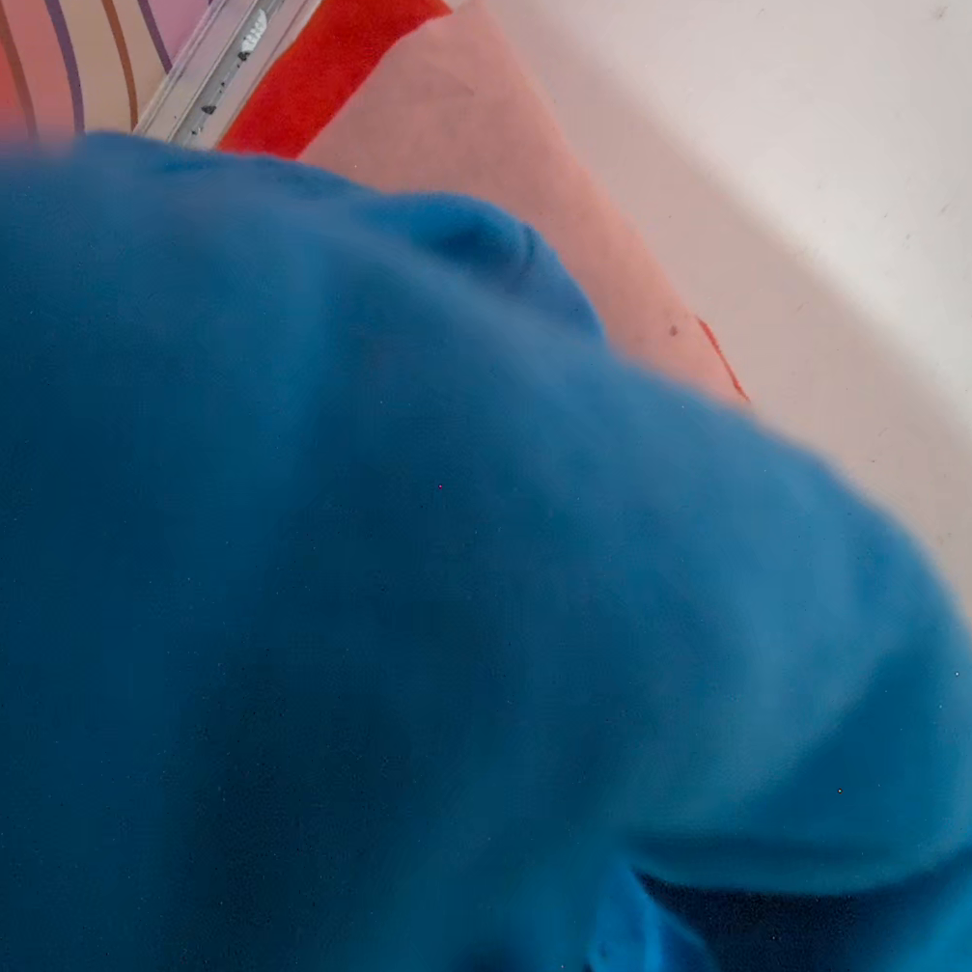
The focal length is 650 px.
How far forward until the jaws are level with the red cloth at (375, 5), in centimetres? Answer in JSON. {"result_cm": 13.2}
